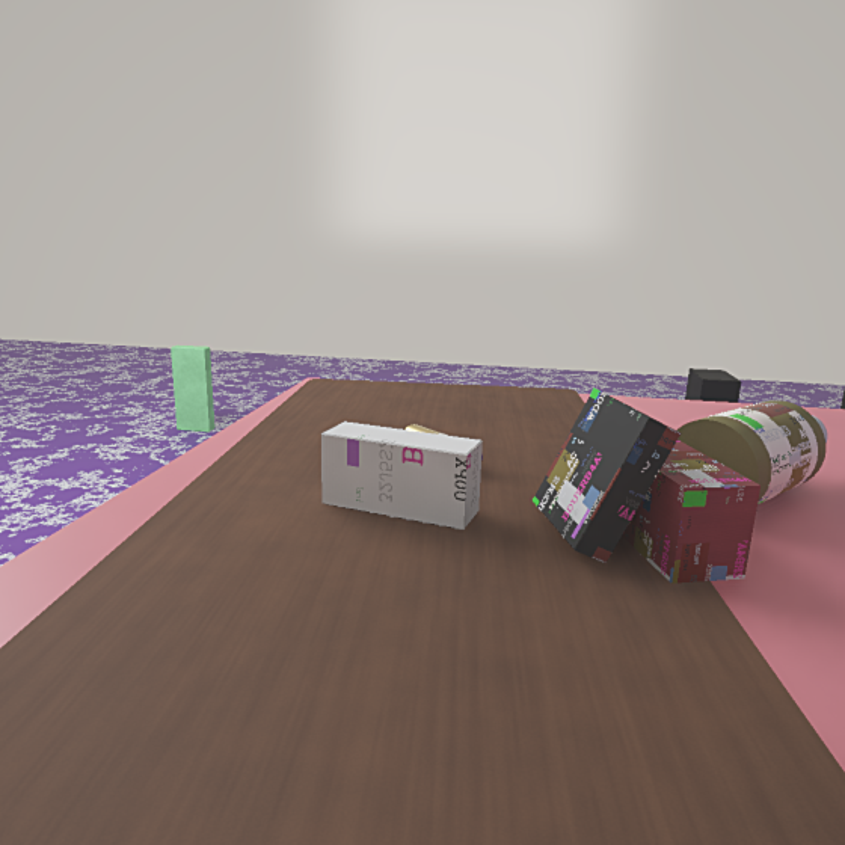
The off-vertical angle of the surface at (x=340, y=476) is 0 degrees.
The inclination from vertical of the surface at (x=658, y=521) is 0 degrees.
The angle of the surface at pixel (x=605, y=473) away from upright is 25 degrees.
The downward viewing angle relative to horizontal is 16 degrees.
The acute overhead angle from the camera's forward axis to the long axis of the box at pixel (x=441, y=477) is 69 degrees.
